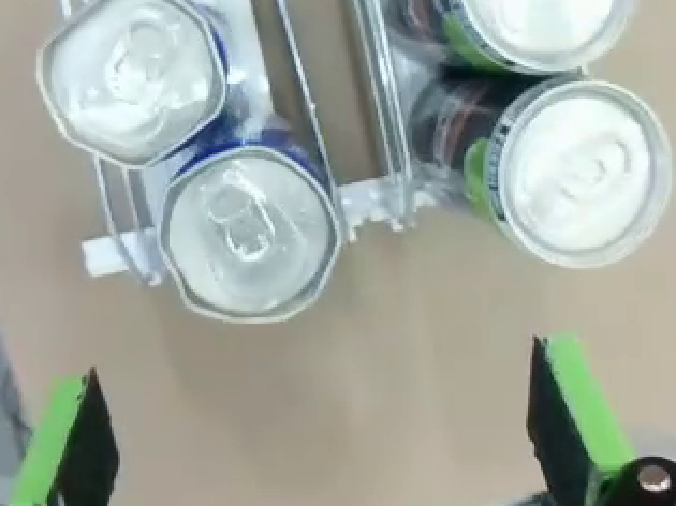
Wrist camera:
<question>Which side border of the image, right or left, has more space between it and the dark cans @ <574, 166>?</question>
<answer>left</answer>
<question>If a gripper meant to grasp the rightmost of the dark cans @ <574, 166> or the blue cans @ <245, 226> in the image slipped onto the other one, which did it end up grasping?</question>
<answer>the blue cans</answer>
